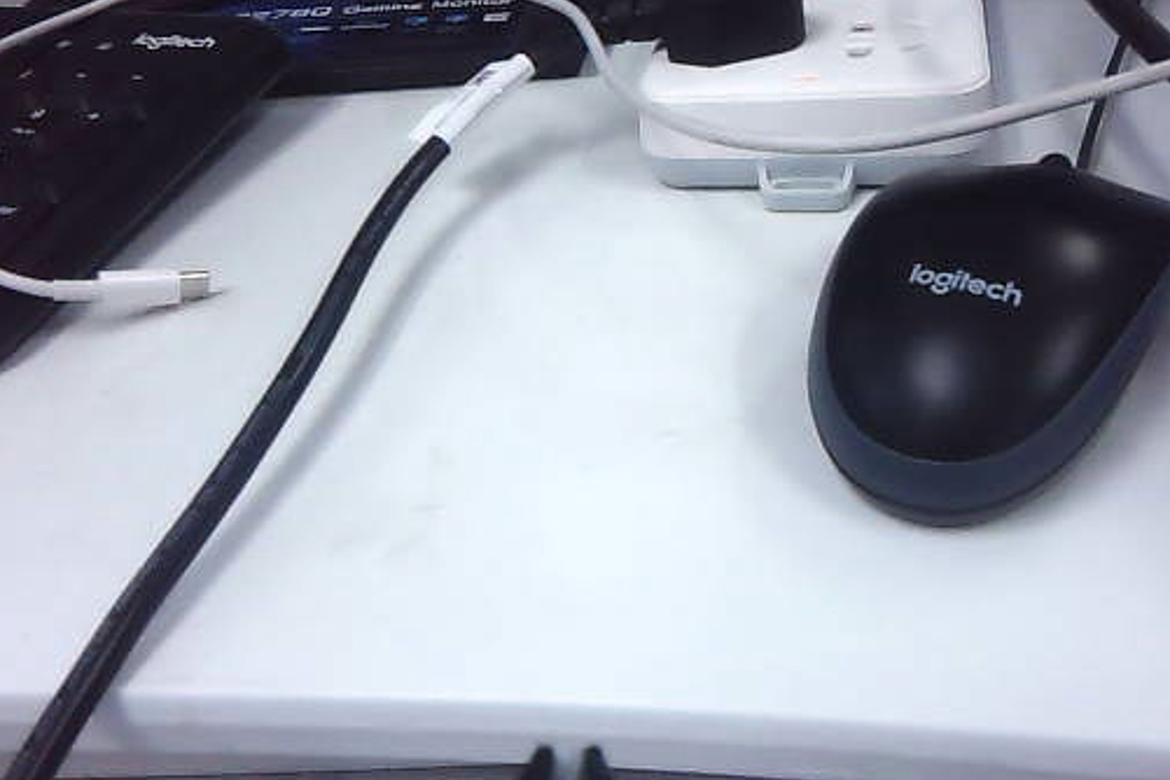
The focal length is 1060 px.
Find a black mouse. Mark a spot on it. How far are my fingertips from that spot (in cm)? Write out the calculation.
Where the fingertips would meet: at (565, 762), depth ~ 9.6 cm
Black mouse: at (991, 342), depth ~ 18.7 cm
Forward = object depth - fingertip depth = 18.7 - 9.6 = 9.1 cm
Right of the fingertips ~ 6.6 cm
Down from the fingertips ~ -3.8 cm
Total distance = sqrt(forward**2 + right**2 + down**2) = sqrt(9.1**2 + 6.6**2 + (-3.8)**2) = 11.9 cm
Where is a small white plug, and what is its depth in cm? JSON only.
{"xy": [145, 283], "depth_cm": 26.5}
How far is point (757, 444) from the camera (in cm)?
21.1
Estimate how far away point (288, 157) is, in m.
0.329
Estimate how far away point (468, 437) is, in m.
0.220
